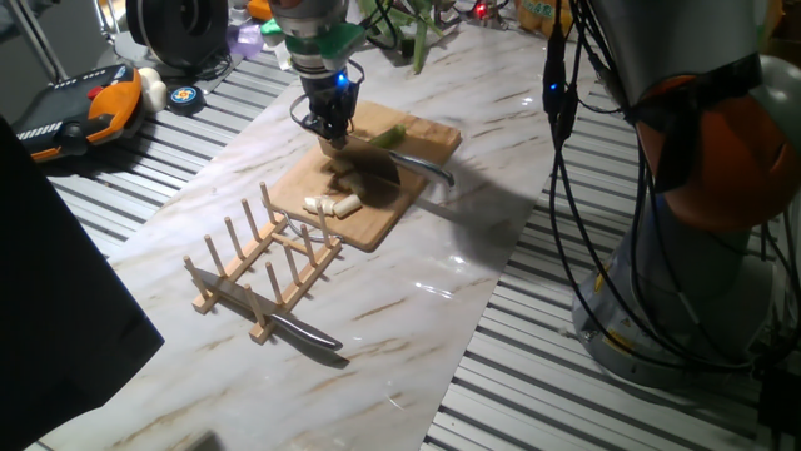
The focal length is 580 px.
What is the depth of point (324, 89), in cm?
88.3
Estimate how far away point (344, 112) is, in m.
0.965
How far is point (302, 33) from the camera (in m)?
0.791
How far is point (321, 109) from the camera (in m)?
0.918
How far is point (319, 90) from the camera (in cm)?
88.5
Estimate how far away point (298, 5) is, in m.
0.749
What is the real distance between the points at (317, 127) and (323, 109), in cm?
3.0
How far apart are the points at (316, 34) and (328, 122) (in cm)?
18.7
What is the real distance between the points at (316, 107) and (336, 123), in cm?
5.2
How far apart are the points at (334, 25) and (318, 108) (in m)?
0.148
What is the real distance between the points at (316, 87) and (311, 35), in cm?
9.7
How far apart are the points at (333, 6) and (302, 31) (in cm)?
5.5
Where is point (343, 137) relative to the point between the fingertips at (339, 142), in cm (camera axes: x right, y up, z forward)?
0.7, 0.8, -0.5
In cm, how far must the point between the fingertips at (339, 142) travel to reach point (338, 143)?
2.1
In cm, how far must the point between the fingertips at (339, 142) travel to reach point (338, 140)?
2.6
